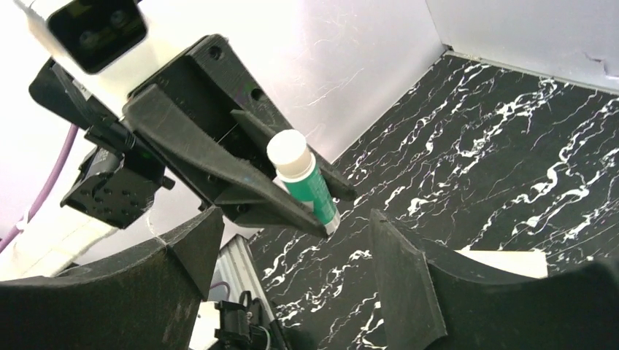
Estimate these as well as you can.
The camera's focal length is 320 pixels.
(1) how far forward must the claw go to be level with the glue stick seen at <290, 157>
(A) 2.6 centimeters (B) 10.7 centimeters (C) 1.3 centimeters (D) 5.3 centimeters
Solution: (C)
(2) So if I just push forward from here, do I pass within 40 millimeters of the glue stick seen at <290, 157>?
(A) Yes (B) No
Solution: (A)
